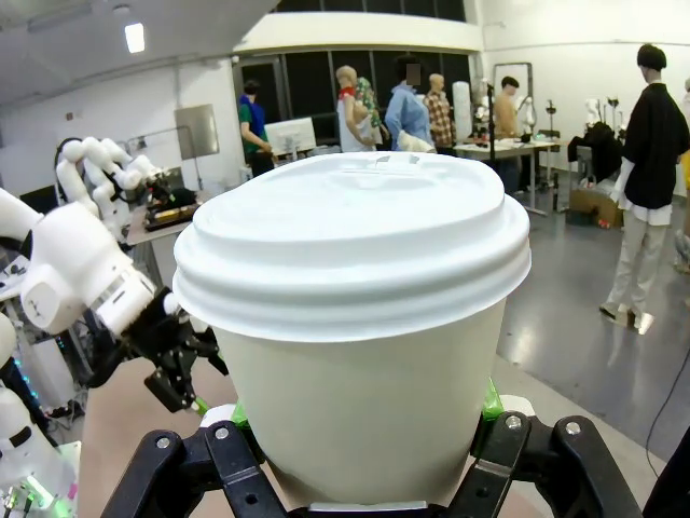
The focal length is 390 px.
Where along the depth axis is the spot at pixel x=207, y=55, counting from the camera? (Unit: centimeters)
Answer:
That's 543.4 centimeters.
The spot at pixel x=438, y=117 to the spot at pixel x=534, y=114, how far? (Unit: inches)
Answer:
It comes to 77.8 inches.
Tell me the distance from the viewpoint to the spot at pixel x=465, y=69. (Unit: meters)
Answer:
It's 7.044 meters away.
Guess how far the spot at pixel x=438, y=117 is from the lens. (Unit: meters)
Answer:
It's roughly 4.192 meters from the lens.
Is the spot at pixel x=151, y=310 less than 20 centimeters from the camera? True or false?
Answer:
false
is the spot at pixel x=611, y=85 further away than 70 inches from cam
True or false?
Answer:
true
